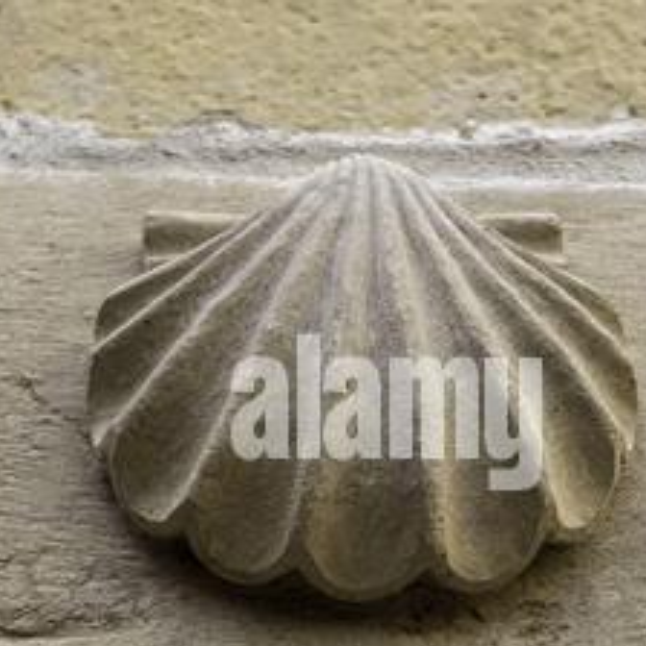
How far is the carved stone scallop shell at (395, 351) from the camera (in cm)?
122.5
